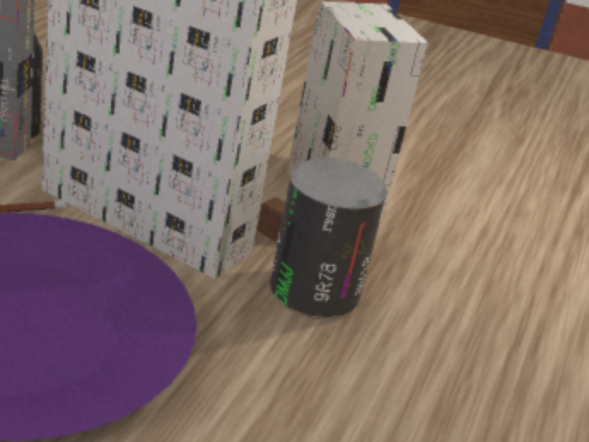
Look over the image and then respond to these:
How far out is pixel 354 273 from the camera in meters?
0.73

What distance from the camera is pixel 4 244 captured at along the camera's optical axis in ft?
2.42

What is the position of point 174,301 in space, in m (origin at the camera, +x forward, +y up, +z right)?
(0.704, -0.062, -0.092)

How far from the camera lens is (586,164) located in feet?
3.57

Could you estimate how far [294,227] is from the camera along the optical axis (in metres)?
0.71

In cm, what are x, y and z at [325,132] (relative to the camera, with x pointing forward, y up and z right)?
(84.8, 8.0, 2.7)

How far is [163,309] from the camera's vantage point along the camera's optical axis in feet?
2.29

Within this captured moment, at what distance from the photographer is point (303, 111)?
0.91 meters

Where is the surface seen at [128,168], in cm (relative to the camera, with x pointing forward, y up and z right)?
(77.1, 4.5, -14.0)

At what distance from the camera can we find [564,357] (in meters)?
0.76

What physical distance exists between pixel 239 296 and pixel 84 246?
5.31 inches

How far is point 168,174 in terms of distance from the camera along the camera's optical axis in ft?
2.46

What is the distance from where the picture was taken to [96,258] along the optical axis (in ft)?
2.44
